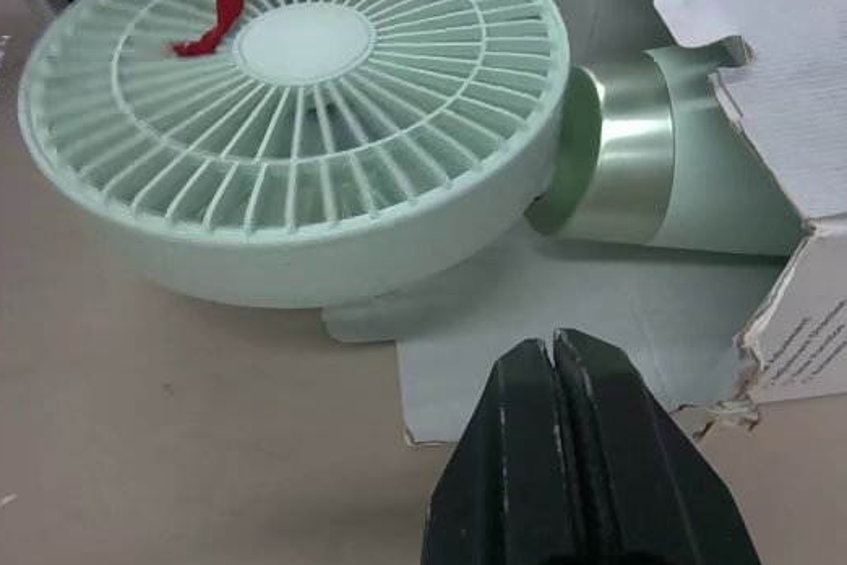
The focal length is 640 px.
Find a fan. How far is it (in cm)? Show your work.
Position in the image: (305, 119)
Edge pixels: (24, 140), (563, 96)
Size in the image = √((563 − 24)² + (140 − 96)²) = 541 px
Physical size ≈ 12.5 cm
Distance = focal length × physical size / size in the image = 640 × 12.5 / 541 = 14.8 cm
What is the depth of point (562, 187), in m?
0.197
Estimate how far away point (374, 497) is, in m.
0.163
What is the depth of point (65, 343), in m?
0.182
